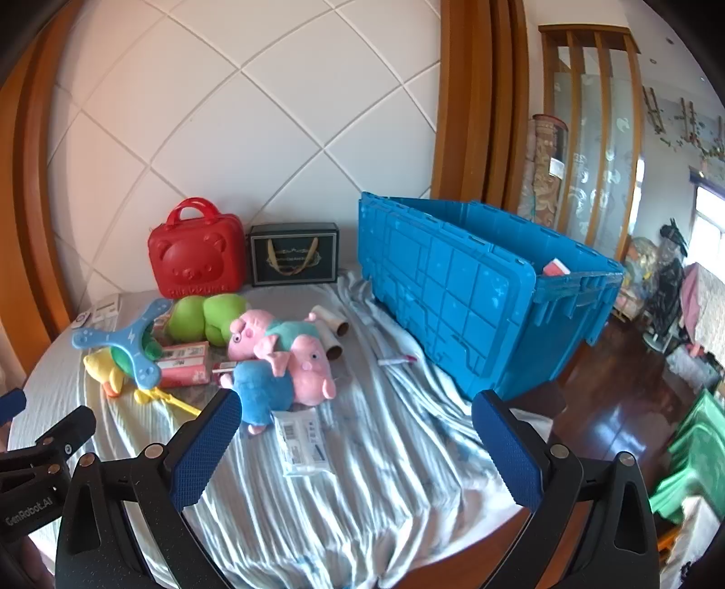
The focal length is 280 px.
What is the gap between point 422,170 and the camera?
103.0 cm

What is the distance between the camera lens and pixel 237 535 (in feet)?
0.822

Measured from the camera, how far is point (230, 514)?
275mm

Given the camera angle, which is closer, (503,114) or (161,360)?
(161,360)

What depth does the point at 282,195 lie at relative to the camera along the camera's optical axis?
0.878m

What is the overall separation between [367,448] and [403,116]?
109.0 cm

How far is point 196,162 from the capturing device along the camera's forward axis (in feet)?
2.291

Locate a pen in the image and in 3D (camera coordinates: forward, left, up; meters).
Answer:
(396,361), at (0.573, -0.083, -0.108)

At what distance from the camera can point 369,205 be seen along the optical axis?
26.51 inches

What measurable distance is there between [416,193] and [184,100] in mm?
956

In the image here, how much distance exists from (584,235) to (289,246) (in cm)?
159.7

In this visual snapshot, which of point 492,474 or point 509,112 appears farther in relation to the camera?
point 509,112

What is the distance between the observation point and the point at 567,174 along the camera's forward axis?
111.5 cm

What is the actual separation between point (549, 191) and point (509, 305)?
128.5cm

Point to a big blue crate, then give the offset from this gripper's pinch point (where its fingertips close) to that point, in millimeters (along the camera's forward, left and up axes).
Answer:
[476, 294], offset (233, -164, 57)

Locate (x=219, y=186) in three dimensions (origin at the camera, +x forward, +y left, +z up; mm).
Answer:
(772, 449, 403)

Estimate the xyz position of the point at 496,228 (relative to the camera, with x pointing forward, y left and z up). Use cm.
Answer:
(74.5, -42.2, 24.6)

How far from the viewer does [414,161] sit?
39.31 inches

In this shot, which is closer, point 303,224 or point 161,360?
point 161,360
